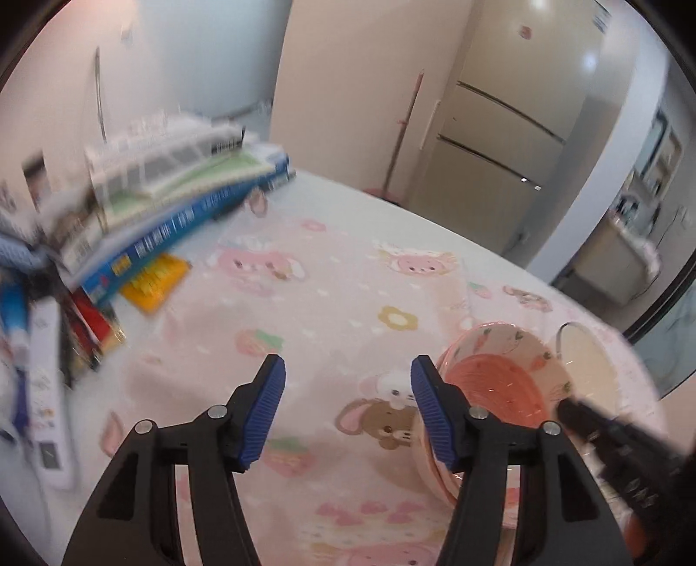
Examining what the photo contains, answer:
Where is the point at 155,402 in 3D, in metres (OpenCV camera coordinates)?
(-0.122, 0.071, 0.128)

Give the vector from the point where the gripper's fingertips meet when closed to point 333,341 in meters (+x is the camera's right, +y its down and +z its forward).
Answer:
(-0.009, 0.002, 0.063)

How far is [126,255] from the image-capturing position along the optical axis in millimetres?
163

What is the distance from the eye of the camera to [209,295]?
0.19 m

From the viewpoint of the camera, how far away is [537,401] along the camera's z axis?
14.3 cm

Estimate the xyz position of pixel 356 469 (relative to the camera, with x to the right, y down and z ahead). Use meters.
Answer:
(0.006, 0.108, 0.136)

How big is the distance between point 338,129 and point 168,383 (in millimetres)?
1497

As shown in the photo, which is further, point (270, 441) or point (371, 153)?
point (371, 153)

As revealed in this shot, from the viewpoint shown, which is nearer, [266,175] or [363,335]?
[363,335]

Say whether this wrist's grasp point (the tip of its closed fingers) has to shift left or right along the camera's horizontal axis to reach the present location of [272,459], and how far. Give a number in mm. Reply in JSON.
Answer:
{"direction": "left", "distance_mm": 43}

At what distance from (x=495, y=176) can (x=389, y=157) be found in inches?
23.18

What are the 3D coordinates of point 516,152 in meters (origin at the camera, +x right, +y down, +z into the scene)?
(0.675, -0.551, 0.798)

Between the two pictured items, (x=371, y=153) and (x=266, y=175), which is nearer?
(x=266, y=175)

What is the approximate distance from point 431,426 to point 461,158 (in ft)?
3.55

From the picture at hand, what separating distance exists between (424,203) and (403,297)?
38.37 inches

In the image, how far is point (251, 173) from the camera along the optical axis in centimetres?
24.9

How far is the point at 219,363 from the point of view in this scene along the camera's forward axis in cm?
16.0

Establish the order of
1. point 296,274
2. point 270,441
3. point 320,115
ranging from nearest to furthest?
point 270,441
point 296,274
point 320,115

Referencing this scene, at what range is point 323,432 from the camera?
148 millimetres

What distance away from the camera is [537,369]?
0.15 m

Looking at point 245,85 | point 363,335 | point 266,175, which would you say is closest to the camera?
point 363,335

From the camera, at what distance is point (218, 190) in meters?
0.23

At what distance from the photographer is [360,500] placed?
12.3 cm

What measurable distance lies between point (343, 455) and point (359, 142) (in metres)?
1.48

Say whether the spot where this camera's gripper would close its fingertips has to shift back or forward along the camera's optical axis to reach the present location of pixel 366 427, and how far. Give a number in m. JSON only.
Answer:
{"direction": "forward", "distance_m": 0.026}

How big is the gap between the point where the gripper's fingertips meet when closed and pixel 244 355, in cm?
7.9

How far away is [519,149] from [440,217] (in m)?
0.48
